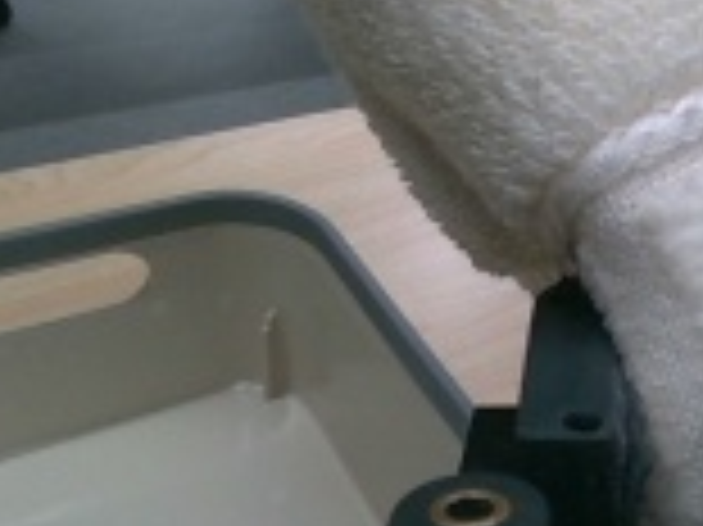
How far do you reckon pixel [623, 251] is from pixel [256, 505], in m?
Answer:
0.290 m.
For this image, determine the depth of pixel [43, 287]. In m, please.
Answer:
0.442 m.
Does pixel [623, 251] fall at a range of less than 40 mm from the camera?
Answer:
No.
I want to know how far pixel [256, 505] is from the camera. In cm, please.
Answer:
35.9 cm.
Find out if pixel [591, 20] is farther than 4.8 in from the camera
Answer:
No.
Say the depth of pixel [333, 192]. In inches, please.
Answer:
20.6 in.
